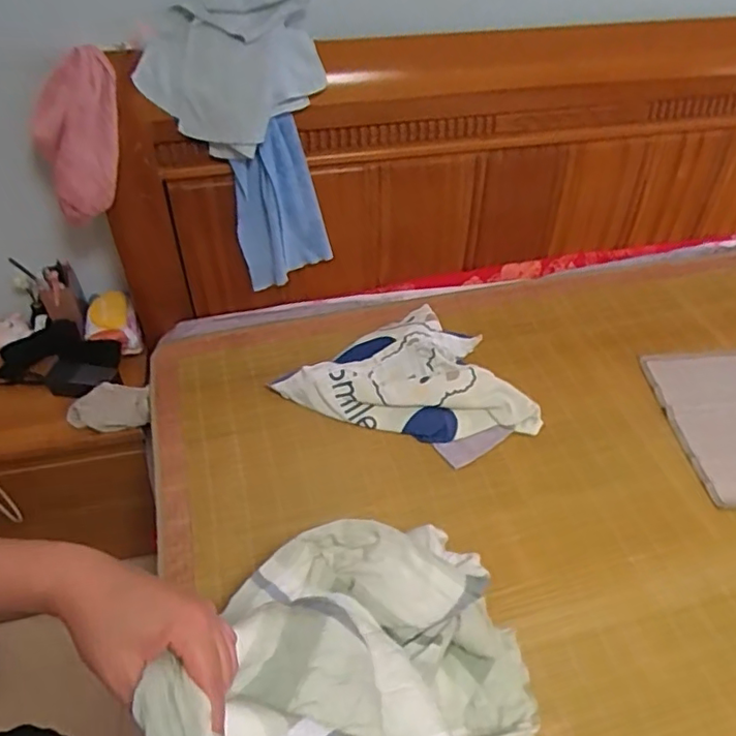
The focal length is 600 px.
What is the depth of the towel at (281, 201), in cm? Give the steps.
Edge pixels: (272, 117), (316, 264)
Physical size ≈ 29.2 cm
Size in pixels = √((316 - 272)² + (264 - 117)²) = 153 px
Distance from the camera = focal length × physical size / size in pixels = 600 × 29.2 / 153 = 114.5 cm
